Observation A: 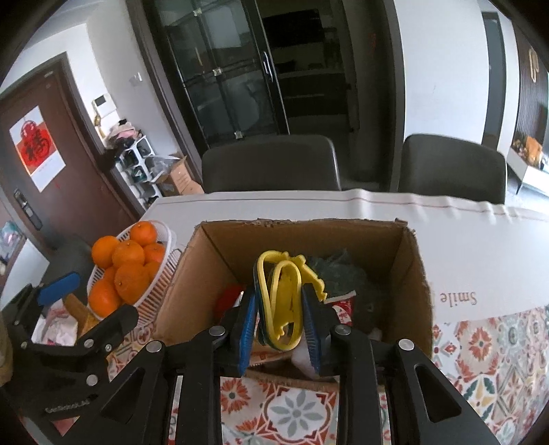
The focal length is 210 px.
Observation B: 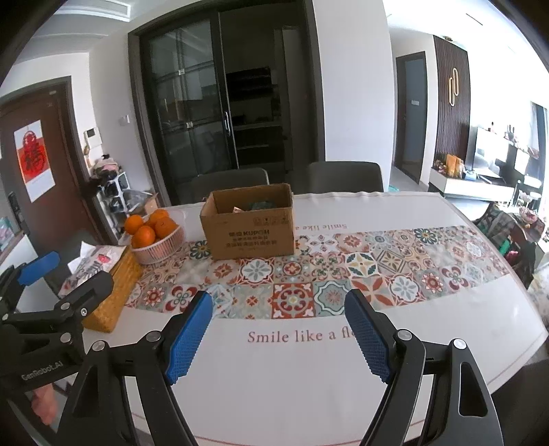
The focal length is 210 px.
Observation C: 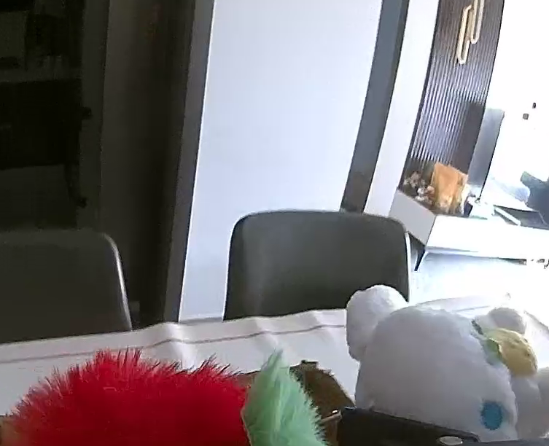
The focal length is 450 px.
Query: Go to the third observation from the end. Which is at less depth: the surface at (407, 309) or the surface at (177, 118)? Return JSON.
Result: {"answer": "surface at (407, 309)"}
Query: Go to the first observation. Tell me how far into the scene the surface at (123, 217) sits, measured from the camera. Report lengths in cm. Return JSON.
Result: {"answer_cm": 164.4}
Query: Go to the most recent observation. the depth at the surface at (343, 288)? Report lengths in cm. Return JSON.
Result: {"answer_cm": 74.1}
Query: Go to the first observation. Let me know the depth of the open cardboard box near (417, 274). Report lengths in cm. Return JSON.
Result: {"answer_cm": 15.1}
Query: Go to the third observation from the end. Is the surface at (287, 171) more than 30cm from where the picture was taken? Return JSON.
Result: {"answer": true}
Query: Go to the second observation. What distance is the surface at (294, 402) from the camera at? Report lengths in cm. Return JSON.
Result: {"answer_cm": 27.4}
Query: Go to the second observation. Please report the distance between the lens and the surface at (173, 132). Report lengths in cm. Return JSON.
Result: {"answer_cm": 156.3}
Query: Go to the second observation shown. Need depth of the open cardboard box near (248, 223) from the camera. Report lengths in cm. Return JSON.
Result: {"answer_cm": 51.2}
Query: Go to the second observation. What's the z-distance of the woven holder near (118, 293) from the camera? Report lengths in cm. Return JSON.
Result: {"answer_cm": 44.0}
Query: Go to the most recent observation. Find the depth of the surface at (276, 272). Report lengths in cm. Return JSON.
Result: {"answer_cm": 67.8}
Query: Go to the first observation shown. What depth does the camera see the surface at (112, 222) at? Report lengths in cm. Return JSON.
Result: {"answer_cm": 153.1}
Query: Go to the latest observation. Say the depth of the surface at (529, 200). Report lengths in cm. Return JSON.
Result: {"answer_cm": 359.2}
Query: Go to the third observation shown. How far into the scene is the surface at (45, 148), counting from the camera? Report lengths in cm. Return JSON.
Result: {"answer_cm": 190.2}
